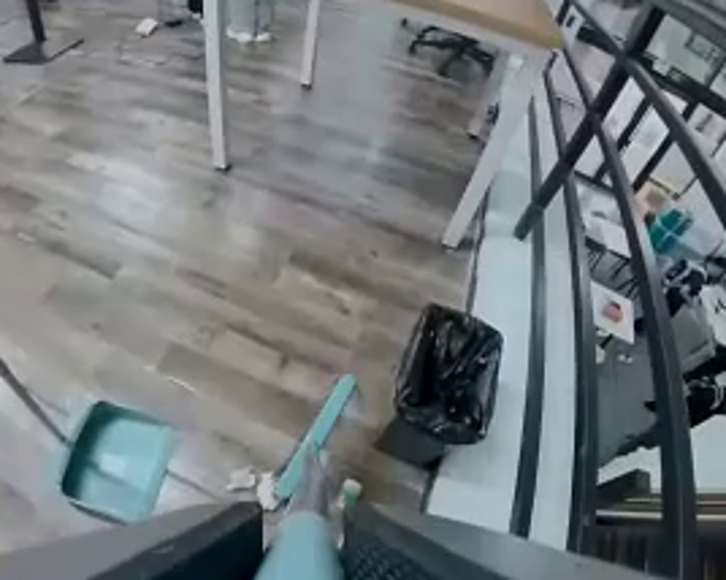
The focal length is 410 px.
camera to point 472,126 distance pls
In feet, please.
6.6 feet
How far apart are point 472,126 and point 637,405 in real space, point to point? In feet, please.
8.8 feet
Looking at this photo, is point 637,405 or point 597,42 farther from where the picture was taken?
Point 597,42
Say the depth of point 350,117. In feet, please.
6.2 feet
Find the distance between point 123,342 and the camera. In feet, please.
3.2 feet
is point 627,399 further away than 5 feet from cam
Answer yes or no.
Yes
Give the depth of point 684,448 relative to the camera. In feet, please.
1.4 feet
